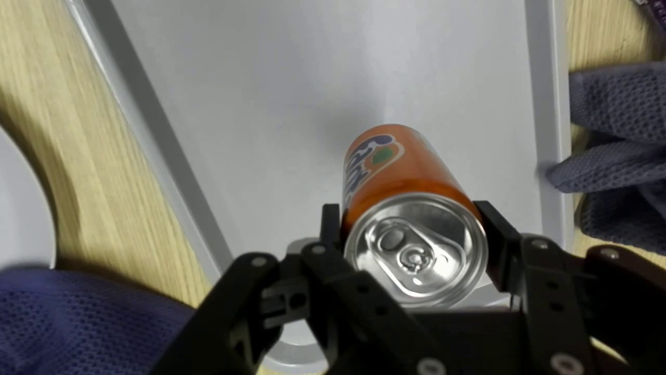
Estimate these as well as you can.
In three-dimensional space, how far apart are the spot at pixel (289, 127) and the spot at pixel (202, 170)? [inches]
2.8 inches
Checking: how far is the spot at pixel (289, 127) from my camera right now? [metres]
0.280 metres
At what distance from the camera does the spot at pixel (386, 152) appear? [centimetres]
17.3 centimetres
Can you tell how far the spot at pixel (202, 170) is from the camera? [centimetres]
28.3 centimetres
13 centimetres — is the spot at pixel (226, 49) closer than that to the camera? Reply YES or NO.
NO
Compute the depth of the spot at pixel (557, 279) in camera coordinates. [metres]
0.095 metres
